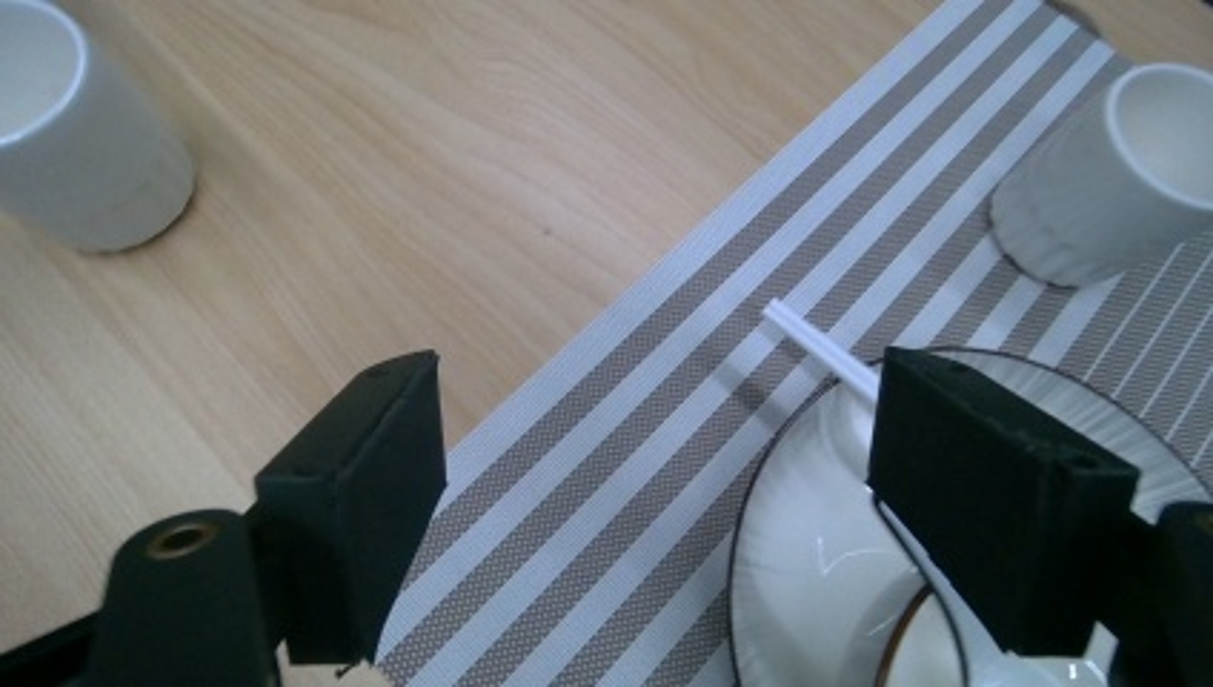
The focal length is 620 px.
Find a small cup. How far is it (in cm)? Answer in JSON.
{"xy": [95, 158], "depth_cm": 20.4}
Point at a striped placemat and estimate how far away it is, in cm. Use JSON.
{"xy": [567, 593], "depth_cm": 21.8}
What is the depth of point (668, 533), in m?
0.227
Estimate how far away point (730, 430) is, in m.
0.242
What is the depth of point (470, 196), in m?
0.267
